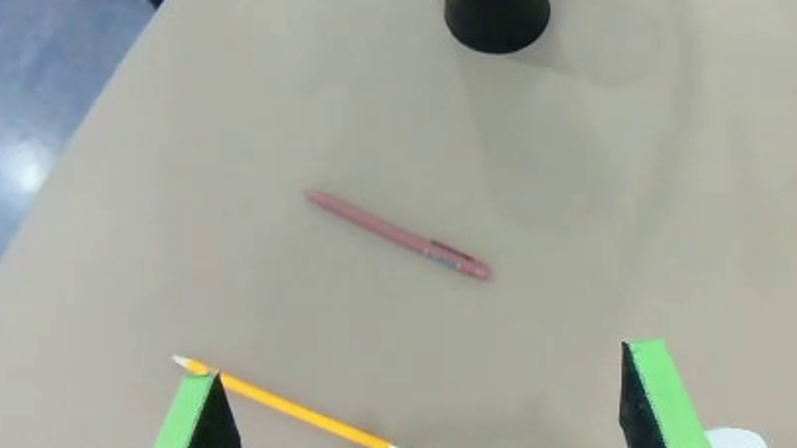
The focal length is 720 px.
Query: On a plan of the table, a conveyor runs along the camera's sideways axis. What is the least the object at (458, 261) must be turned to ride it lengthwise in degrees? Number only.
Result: 28
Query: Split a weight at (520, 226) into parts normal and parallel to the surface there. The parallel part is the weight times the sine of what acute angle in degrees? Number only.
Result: 0
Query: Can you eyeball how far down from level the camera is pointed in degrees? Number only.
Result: 71
